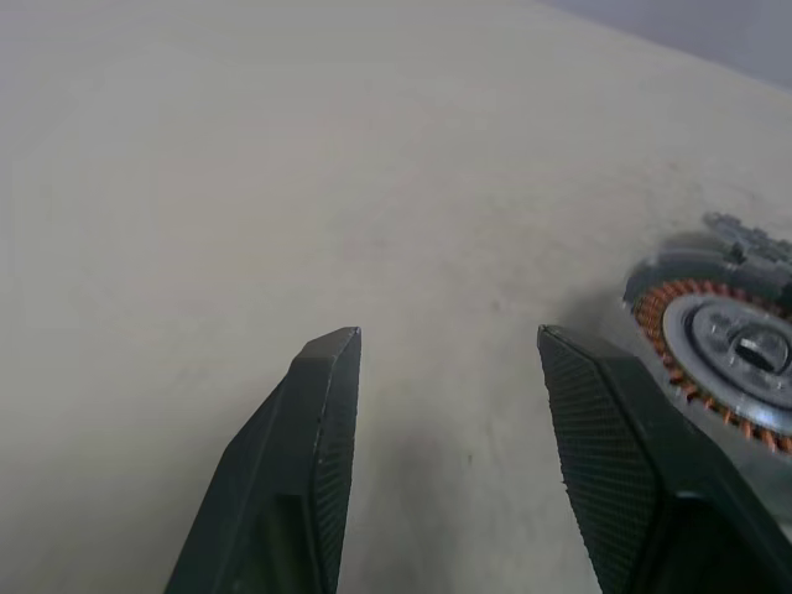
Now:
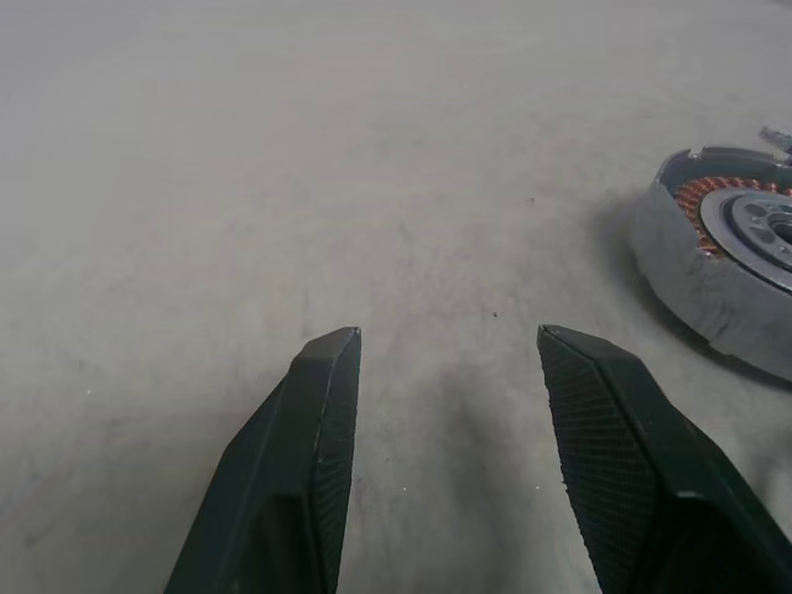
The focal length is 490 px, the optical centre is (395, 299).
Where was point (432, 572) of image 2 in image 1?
out of view
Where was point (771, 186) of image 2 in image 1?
[722, 287]
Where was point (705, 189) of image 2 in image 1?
[665, 299]
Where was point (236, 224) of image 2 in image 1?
[197, 368]
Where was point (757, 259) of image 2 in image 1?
[722, 383]
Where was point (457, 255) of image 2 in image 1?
[428, 384]
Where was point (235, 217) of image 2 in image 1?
[195, 358]
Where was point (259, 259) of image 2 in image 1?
[223, 411]
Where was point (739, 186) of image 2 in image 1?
[695, 291]
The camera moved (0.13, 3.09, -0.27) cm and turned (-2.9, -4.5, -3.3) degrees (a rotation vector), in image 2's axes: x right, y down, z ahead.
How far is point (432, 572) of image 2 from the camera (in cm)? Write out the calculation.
In image 1: out of view, so can't triangulate
Depth: about 8.0 cm
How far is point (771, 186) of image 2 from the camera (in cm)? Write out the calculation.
In image 1: (722, 287)
Lens distortion: small
With the camera's turn undone = (722, 287) rotated by (2.9, 4.5, 3.3) degrees = (782, 282)
Parallax in y = 282 - 186 = 96 px
Pixels from centre = 282 - 299 = -17 px
Depth = (focal length * move down - pixels from centre * move ahead) / parallax = (490 * 3.09 - (-17) * (-0.27)) / 96 = (1514.1 - 4.59) / 96 = 1509.51 / 96 = 15.7 cm
